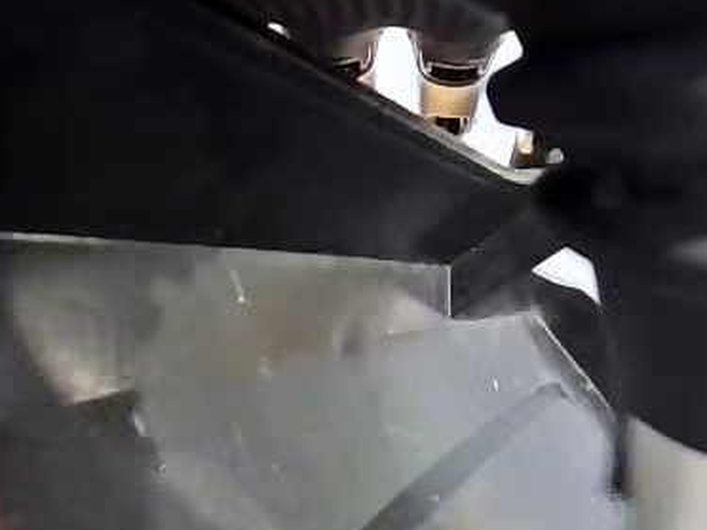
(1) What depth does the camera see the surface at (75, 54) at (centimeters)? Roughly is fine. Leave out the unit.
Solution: 13
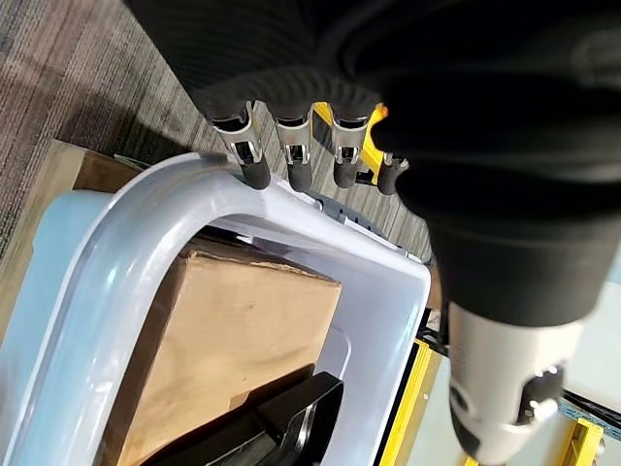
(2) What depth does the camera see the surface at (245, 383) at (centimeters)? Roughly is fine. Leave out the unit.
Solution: 30
